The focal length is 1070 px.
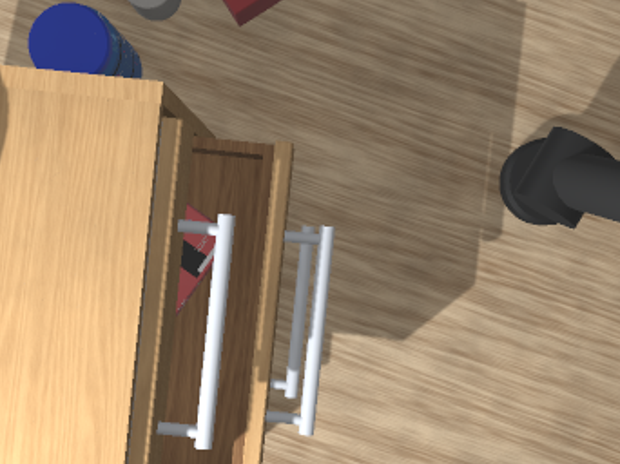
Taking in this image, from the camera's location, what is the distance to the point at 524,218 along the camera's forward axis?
0.951 m

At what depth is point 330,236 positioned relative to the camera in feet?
2.502

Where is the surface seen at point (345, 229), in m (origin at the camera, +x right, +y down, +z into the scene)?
(0.032, -0.002, 0.983)

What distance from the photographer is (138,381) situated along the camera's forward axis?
0.650m

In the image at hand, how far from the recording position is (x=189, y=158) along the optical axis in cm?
70.6

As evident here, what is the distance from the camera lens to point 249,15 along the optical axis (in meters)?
0.960

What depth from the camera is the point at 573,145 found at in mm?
865

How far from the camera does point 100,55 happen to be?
2.737ft

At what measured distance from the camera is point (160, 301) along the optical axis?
650 millimetres

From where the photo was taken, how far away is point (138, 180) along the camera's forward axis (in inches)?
25.02
